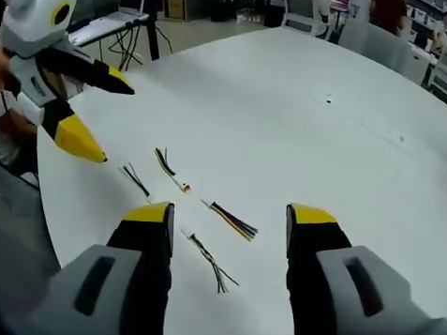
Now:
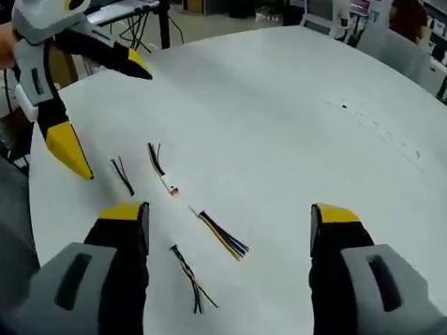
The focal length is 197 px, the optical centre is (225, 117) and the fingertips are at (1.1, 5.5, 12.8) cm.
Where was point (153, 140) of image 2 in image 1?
[159, 145]
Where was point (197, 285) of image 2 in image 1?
[217, 267]
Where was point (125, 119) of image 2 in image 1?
[128, 129]
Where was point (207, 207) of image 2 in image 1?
[217, 198]
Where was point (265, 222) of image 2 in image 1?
[269, 207]
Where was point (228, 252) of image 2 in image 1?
[240, 235]
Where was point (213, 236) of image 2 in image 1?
[225, 223]
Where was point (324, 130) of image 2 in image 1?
[313, 125]
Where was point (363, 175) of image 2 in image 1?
[351, 163]
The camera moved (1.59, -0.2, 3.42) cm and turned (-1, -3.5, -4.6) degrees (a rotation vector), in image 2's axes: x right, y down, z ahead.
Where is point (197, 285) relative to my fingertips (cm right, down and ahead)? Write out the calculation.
Match in image 1: (217, 267)
Lens distortion: too large to triangulate
Depth by eye ≈ 13.5 cm
Right of the camera ≈ -2.7 cm
Down from the camera ≈ 16.1 cm
Offset = (right, down, depth) - fingertips = (-2.7, 16.1, 13.5) - (1.1, 5.5, 12.8) = (-3.8, 10.6, 0.7) cm
If I closed now, would that point be between the fingertips? no
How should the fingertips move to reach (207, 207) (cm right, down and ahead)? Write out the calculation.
Match in image 1: (217, 198)
Lens distortion: small
With the camera's turn undone = (217, 198) rotated by (1, 3.5, 4.6) degrees = (223, 193)
Parallax in x = 223 - 207 = 16 px
Pixels from centre = 223 - 225 = -2 px
Depth = (focal length × move right - pixels from centre × move ahead) / parallax = (197 × 1.59 - (-2) × 3.42) / 16 = (313.23 - (-6.84)) / 16 = 320.07 / 16 = 20.0 cm
Right of the camera ≈ -2.0 cm
Down from the camera ≈ 9.9 cm
Offset = (right, down, depth) - fingertips = (-2.0, 9.9, 20.0) - (1.1, 5.5, 12.8) = (-3.1, 4.4, 7.2) cm
If I closed now, would that point be between the fingertips? no
